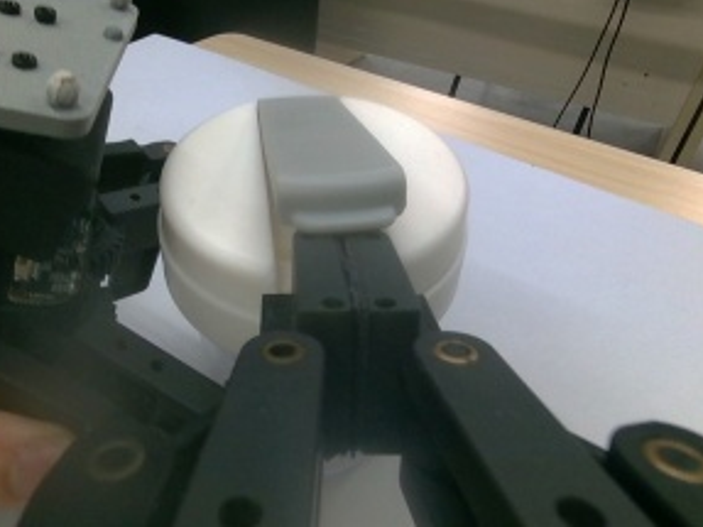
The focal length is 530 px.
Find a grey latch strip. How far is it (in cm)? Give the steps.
Location: (327, 165)
Opposite edges: (265, 168), (395, 161)
Size in the image = sqrt((395 - 265)^2 + (168 - 161)^2) = 130 px
True size: about 2.4 cm
Depth = focal length * true size / size in the image = 530 * 2.4 / 130 = 9.8 cm
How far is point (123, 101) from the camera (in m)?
0.430
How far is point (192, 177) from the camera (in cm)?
11.7
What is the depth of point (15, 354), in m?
0.108
